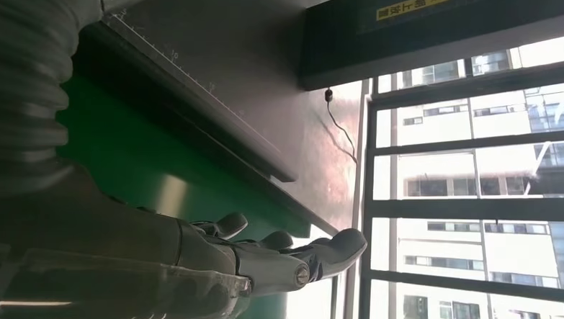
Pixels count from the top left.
1. how much behind pixel x=477, y=33 is pixel x=318, y=57
A rough figure will do. Tell me briefly.
111 mm more distance.
2. how much behind pixel x=138, y=8 is pixel x=166, y=129
A rough figure will do. Tell me briefly.
113 mm more distance.
3. how much behind pixel x=101, y=104 is pixel x=287, y=30
A rough figure will do. Tell me briefly.
151 mm more distance.
